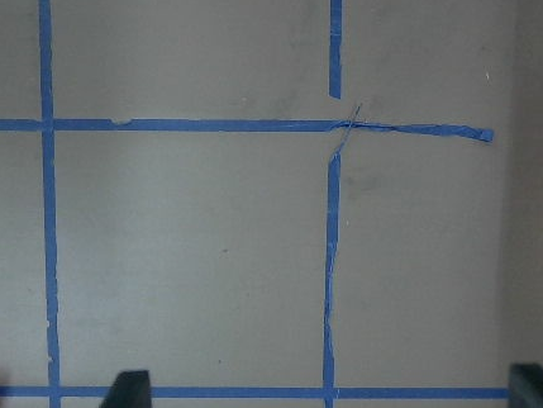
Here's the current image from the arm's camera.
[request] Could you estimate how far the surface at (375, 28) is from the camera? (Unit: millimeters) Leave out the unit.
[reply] 481
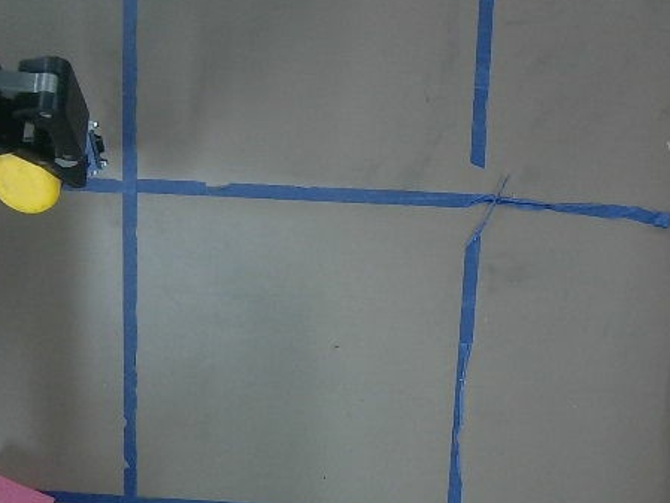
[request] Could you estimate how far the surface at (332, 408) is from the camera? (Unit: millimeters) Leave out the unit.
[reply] 502
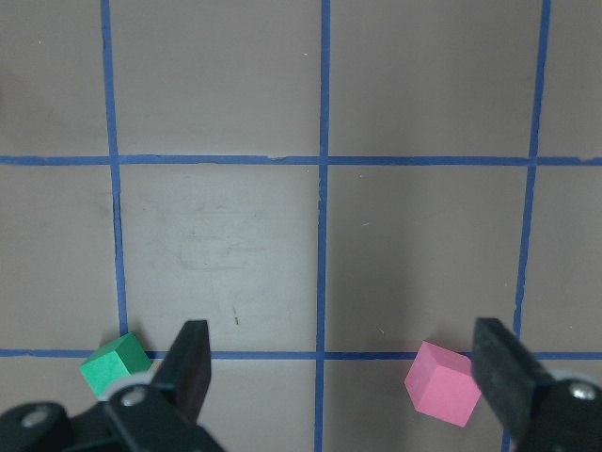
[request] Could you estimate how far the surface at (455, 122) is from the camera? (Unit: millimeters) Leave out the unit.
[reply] 493
